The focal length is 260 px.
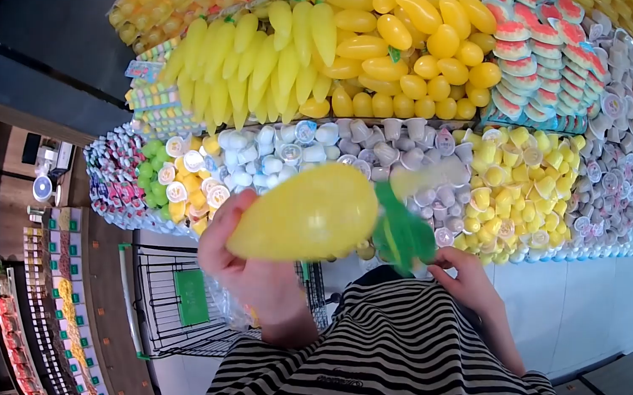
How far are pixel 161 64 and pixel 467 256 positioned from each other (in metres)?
0.747

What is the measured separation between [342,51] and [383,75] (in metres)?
0.078

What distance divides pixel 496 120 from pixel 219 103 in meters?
0.560

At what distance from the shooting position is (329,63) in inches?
14.93

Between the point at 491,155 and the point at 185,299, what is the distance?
1.258 meters

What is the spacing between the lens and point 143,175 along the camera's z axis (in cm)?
63.6

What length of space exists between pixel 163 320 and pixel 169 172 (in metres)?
0.723

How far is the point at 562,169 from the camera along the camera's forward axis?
0.373 m

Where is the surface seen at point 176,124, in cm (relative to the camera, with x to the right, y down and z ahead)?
(-37.0, -19.6, 59.2)

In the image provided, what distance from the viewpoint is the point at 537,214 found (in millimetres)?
412

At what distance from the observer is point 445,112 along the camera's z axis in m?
0.429

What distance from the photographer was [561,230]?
40.5 centimetres

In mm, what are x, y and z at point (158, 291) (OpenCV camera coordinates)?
(-707, 399, 934)

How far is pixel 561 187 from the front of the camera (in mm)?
383

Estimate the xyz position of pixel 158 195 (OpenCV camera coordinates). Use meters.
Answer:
(-0.455, -0.011, 0.648)

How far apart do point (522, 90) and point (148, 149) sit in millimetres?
895

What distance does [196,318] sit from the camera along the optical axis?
104.3cm

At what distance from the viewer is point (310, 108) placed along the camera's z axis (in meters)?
0.463
